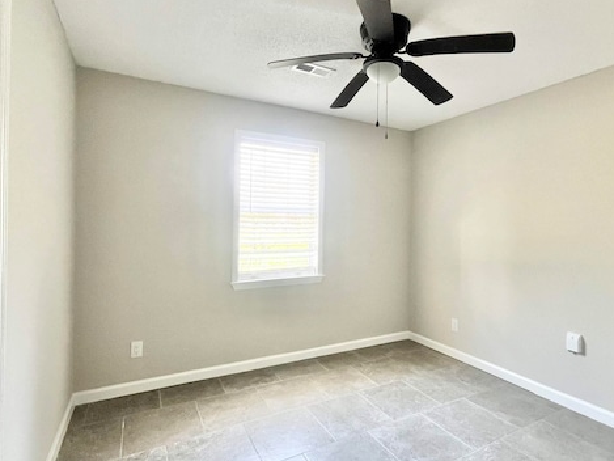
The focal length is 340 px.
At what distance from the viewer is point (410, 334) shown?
155 inches

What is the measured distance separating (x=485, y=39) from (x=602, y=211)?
1675 mm

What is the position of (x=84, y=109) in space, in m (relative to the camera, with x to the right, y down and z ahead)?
(-1.62, -0.89, 2.56)

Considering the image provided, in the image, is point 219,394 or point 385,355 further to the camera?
point 385,355

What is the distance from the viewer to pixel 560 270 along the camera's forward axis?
8.06ft

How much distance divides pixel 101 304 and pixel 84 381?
563 millimetres

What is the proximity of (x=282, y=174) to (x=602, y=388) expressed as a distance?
299cm

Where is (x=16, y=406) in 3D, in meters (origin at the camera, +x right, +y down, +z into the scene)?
(-1.10, 0.67, 1.37)

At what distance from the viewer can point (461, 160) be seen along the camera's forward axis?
3269 millimetres

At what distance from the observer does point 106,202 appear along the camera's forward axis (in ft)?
8.62

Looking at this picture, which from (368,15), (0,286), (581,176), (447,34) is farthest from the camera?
(581,176)

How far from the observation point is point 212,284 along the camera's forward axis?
9.73ft

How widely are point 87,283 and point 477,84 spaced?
335 cm

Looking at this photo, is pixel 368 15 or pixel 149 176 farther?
pixel 149 176

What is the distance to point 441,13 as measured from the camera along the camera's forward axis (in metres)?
1.73

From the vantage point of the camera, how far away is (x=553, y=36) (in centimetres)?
186

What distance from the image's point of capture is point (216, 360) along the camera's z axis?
3003 millimetres

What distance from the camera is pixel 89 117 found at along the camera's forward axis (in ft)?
8.43

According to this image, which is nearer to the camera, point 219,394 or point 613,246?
point 613,246

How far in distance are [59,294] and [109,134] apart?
1.22 m

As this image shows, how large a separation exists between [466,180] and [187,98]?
2669 mm

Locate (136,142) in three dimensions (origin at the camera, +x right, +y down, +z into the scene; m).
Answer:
(-1.31, -0.69, 2.69)

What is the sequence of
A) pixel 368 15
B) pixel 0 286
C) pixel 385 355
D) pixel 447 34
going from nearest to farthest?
1. pixel 0 286
2. pixel 368 15
3. pixel 447 34
4. pixel 385 355
